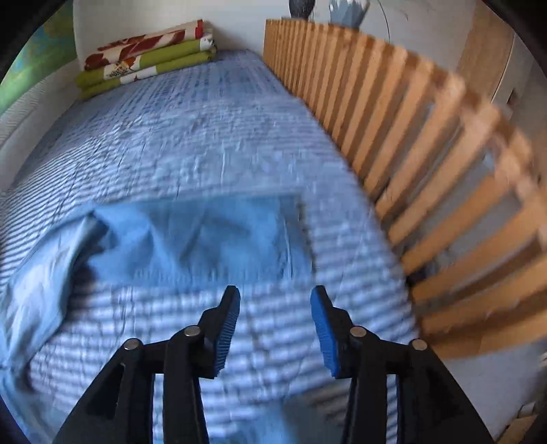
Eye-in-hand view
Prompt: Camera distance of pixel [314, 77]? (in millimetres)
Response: About 422 millimeters from the camera.

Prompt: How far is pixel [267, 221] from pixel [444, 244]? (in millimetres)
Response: I'd say 250 millimeters.

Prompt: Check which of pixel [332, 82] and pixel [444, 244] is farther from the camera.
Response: Pixel [332, 82] is more distant.

